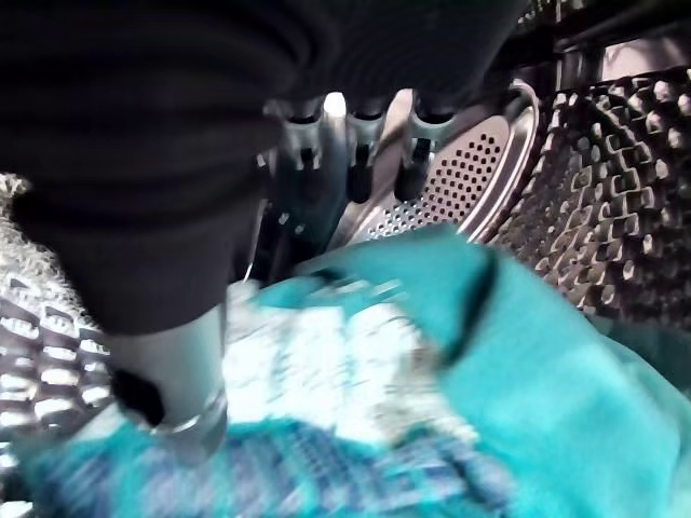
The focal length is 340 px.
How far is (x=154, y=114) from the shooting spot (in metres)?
0.047

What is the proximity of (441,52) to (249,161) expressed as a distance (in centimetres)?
4.5

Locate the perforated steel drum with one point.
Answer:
[605,162]

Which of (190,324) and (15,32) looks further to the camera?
(190,324)

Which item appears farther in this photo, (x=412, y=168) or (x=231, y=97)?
(x=412, y=168)

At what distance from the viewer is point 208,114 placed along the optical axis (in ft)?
0.167

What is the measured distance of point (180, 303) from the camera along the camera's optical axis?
6.6 centimetres

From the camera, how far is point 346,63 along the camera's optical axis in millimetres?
65

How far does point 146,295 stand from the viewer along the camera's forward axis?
0.063m

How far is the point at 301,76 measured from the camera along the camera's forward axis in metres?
0.068

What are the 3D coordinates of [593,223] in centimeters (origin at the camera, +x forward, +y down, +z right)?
(33.9, -5.2, 26.5)

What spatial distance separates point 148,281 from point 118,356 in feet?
0.066

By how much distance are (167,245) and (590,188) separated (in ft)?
1.402

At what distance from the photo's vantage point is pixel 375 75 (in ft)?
0.228

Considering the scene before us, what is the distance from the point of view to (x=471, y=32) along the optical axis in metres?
0.067

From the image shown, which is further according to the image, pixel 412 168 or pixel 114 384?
pixel 412 168

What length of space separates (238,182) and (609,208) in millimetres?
389

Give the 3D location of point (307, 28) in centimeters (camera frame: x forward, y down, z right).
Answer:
(5.5, -4.0, -0.3)
